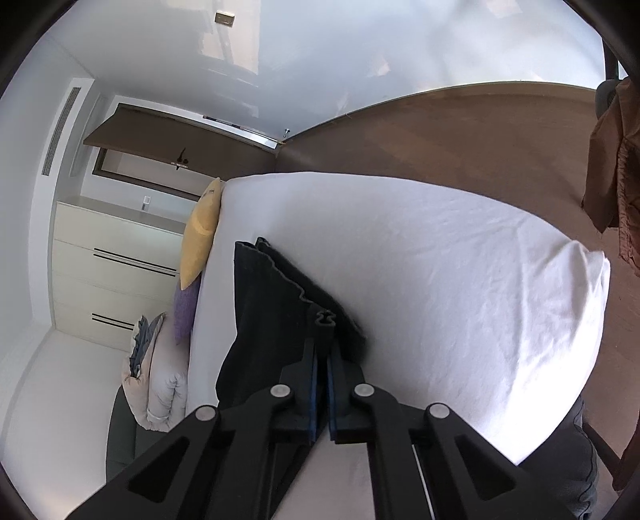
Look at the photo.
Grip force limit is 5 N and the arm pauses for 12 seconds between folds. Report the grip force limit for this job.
5 N
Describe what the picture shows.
A black gripper holds a piece of dark fabric over a white-covered bed in a room with cushions, a pale chest of drawers and a brown floor.
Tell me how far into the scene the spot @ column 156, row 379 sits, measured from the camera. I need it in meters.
1.02
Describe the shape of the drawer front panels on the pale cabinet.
The drawer front panels are long and rectangular.
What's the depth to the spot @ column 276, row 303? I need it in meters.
0.17
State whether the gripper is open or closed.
Closed, pinching dark fabric
